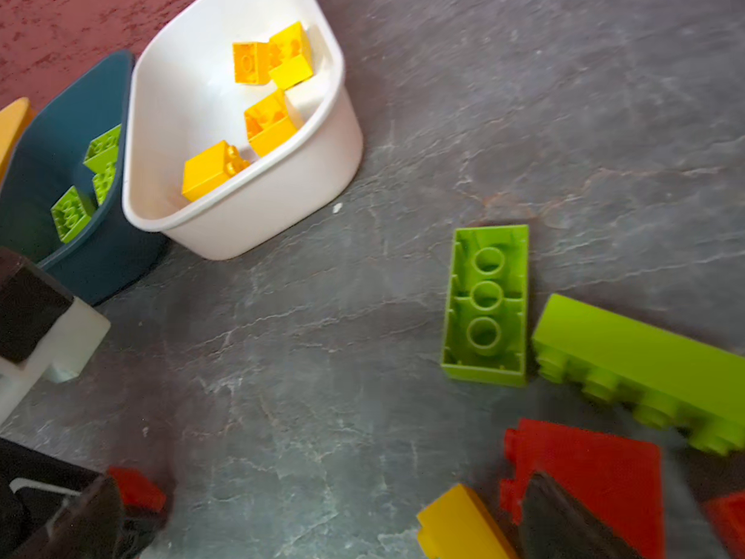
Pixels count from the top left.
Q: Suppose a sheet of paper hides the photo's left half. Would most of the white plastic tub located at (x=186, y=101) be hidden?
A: yes
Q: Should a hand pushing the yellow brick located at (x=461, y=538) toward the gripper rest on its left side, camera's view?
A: no
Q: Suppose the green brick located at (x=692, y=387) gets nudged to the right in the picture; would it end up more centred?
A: no
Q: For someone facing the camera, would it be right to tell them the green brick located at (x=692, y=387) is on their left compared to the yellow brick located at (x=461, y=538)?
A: yes
